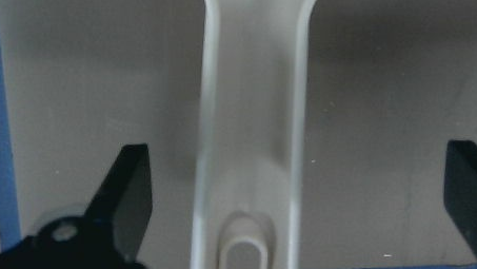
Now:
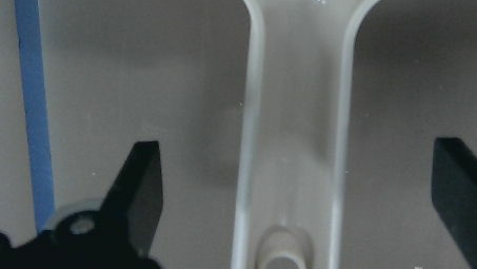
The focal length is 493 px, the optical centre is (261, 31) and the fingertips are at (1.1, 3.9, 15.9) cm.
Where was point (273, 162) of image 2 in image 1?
[232, 151]
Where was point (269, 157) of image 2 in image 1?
[227, 146]
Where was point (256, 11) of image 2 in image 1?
out of view
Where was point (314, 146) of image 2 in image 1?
[273, 133]
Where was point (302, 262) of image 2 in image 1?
[264, 246]
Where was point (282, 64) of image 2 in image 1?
[237, 51]
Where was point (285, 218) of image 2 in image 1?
[247, 204]
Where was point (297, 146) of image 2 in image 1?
[255, 133]
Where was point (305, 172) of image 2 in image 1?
[265, 159]
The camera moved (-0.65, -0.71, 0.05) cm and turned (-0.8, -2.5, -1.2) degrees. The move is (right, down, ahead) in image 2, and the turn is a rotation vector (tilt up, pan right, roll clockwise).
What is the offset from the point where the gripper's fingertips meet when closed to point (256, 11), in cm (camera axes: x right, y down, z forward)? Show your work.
In image 1: out of view, so can't triangulate
Depth by eye ≈ 14.7 cm
Right of the camera = (x - centre x) * depth / focal length = (256 - 261) * 14.7 / 493 = -0.1 cm
Down from the camera = (y - centre y) * depth / focal length = (11 - 31) * 14.7 / 493 = -0.6 cm
From the fingertips = (right, down, depth) - fingertips = (-0.1, -0.6, 14.7) - (1.1, 3.9, 15.9) = (-1.2, -4.5, -1.2) cm
Is that point where the fingertips would close? no
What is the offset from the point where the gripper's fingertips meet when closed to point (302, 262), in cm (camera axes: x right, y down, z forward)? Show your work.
In image 1: (264, 246)
Lens distortion: small
With the camera's turn undone = (264, 246) rotated by (0.8, 2.5, 1.2) degrees = (281, 238)
Disparity in y = 238 - 262 = -24 px
Pixels from centre = 238 - 31 = 207 px
Depth = (focal length * move down - pixels from centre * move ahead) / disparity = (493 * (-0.71) - 207 * 0.05) / (-24) = (-350.03 - 10.35) / (-24) = -360.38 / (-24) = 15.0 cm
Right of the camera = (x - centre x) * depth / focal length = (302 - 261) * 15.0 / 493 = 1.2 cm
Down from the camera = (y - centre y) * depth / focal length = (262 - 31) * 15.0 / 493 = 7.0 cm
From the fingertips = (right, down, depth) - fingertips = (1.2, 7.0, 15.0) - (1.1, 3.9, 15.9) = (0.1, 3.1, -0.9) cm
Is that point where the fingertips would close? no
